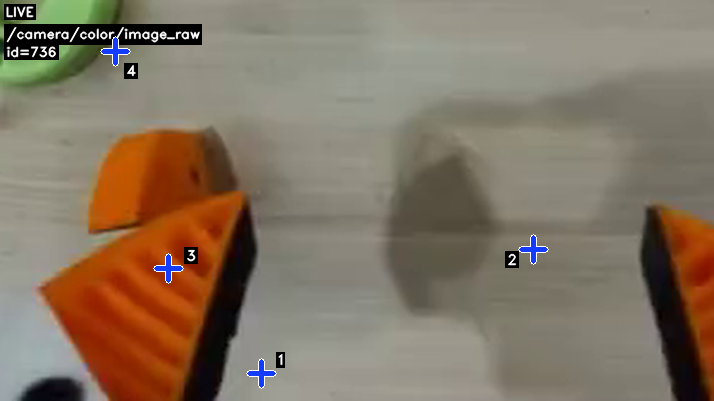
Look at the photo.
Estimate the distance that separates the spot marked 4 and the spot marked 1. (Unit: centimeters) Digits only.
17
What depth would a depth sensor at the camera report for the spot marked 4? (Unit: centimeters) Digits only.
42
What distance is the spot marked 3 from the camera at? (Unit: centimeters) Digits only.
18
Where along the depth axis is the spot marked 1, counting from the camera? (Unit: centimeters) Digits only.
42
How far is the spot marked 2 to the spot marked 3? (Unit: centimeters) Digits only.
24
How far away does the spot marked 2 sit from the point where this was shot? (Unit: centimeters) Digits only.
39
